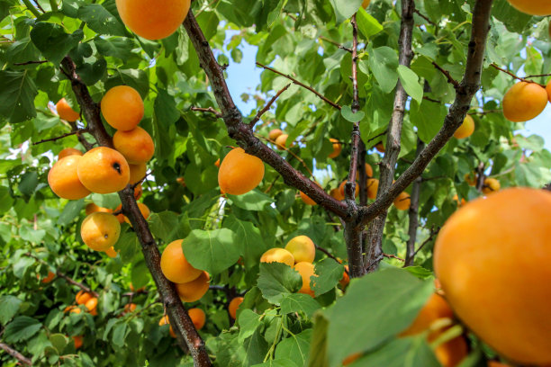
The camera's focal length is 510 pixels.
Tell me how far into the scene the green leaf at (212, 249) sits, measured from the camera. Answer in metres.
0.558 m

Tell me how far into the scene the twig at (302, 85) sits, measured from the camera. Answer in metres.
0.513 m

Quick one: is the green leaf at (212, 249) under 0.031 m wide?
no

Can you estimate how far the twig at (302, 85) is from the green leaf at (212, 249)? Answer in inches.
8.0 in

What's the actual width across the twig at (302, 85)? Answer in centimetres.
0.3 cm

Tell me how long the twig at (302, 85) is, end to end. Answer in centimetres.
9.8 cm

